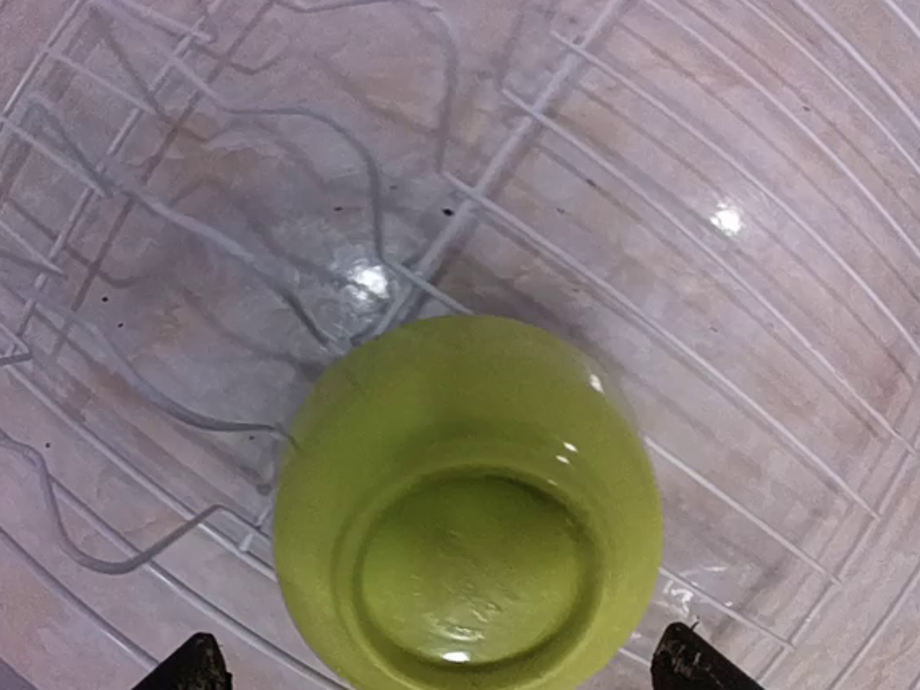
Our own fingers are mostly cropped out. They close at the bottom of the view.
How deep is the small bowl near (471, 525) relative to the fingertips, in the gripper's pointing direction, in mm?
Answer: 27
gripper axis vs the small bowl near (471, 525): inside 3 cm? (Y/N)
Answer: Y
